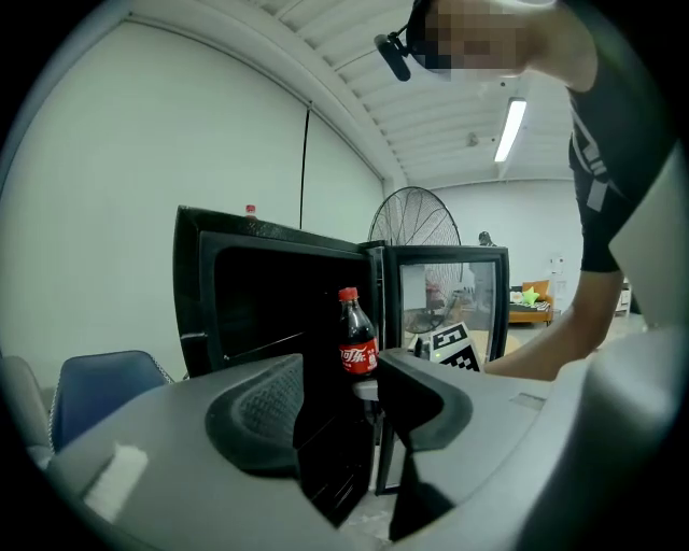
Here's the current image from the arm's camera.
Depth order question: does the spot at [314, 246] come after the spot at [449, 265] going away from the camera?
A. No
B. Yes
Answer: A. No
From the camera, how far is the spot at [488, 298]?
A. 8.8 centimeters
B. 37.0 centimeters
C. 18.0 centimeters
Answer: B. 37.0 centimeters
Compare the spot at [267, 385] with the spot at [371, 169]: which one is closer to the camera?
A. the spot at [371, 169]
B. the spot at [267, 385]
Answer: B. the spot at [267, 385]
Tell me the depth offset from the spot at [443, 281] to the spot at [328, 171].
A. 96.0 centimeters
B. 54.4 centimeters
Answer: A. 96.0 centimeters
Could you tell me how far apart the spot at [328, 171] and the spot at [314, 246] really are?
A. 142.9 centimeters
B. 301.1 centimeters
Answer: A. 142.9 centimeters
